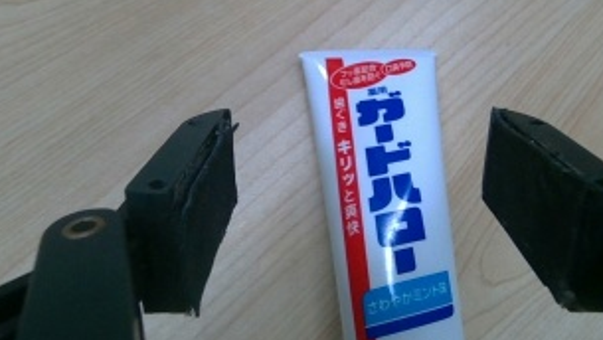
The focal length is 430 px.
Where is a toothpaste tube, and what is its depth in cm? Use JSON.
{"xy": [370, 85], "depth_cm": 17.9}
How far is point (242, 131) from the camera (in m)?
0.188
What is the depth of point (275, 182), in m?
0.182
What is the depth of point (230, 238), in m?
0.175
